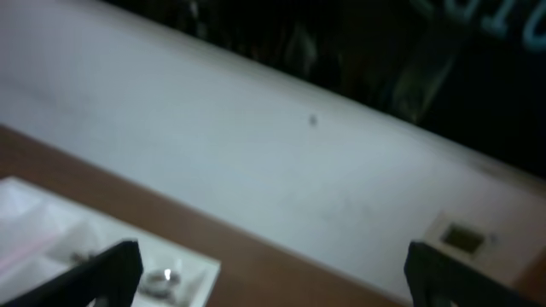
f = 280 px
The surface at x=72, y=198 is at a depth of sixty-one centimetres.
From the lens, the surface at x=357, y=111 is about sixty centimetres away.
Looking through the camera, the surface at x=432, y=252 is about eight centimetres away.
Checking the surface at x=455, y=269 against the surface at x=282, y=273, the one with less depth is the surface at x=455, y=269.
Between the surface at x=432, y=252 and the surface at x=282, y=273, the distance is sixty-one centimetres.
